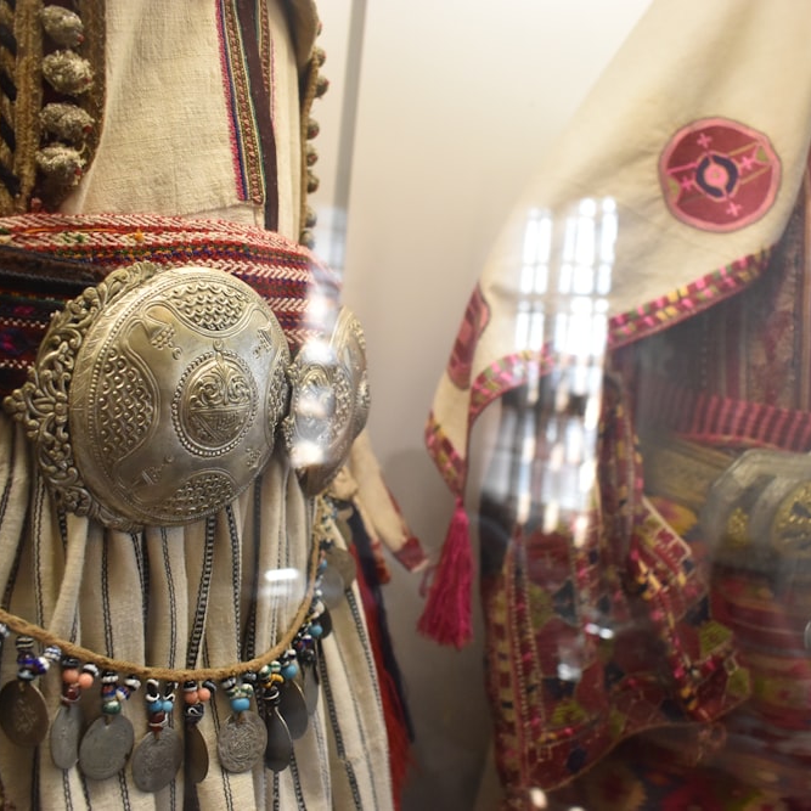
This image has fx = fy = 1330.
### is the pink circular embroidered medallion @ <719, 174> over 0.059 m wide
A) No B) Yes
B) Yes

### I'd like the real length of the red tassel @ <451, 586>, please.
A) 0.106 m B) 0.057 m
A) 0.106 m

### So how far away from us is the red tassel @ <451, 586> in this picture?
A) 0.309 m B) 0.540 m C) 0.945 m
C) 0.945 m

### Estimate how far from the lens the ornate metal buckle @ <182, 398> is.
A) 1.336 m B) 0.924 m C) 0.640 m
C) 0.640 m

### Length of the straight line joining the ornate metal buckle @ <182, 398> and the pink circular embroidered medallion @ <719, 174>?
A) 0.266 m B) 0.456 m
B) 0.456 m

